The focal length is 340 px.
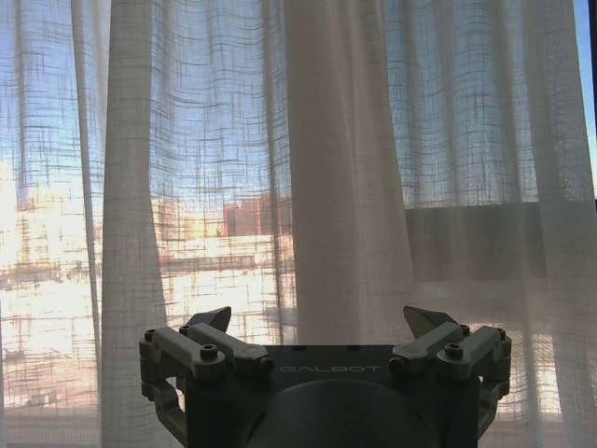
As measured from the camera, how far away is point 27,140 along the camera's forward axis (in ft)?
2.204

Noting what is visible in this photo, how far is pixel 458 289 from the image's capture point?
0.591 metres

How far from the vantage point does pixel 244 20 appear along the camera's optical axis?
0.650 metres

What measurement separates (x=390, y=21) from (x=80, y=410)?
956 millimetres

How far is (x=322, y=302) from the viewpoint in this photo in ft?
1.944

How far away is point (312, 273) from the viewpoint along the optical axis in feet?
1.990

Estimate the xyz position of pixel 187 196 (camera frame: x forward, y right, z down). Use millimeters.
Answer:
(621, -189, -44)

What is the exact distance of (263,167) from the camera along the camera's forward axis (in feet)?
2.088

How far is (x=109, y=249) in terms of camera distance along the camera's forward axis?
56.4 cm

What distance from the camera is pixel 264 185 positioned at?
2.084ft

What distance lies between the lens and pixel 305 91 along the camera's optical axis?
62.1cm

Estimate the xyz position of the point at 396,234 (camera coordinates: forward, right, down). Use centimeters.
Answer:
(60.7, 19.1, 2.5)

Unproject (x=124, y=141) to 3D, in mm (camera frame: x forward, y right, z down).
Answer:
(579, -286, -136)

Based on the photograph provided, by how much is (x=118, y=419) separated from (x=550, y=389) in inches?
26.93

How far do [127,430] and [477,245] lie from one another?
674mm

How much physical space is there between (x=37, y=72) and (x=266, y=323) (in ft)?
2.217

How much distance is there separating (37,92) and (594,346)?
107.0 cm

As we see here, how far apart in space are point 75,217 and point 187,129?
291 millimetres
